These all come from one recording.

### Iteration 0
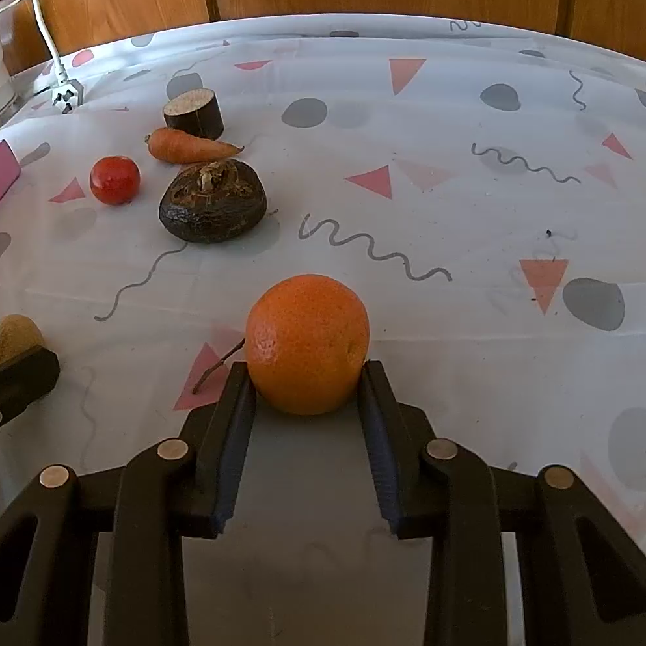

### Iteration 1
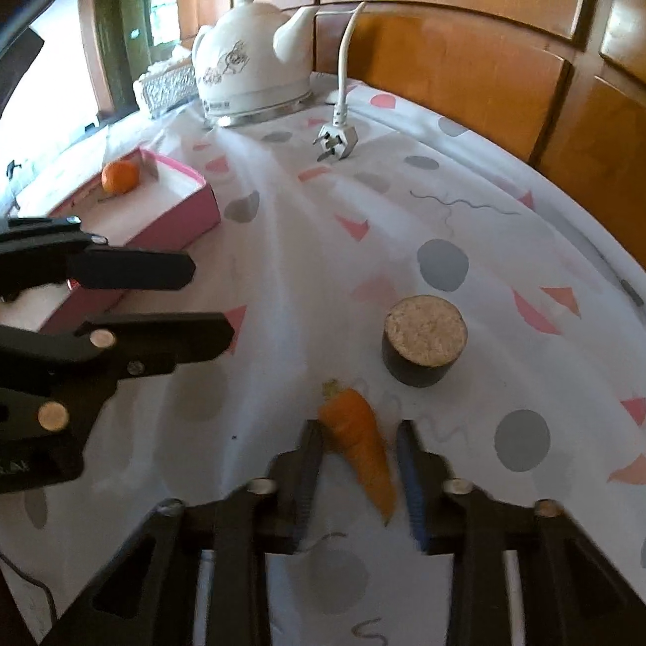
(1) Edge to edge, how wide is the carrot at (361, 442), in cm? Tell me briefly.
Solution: Probably around 1.8cm.
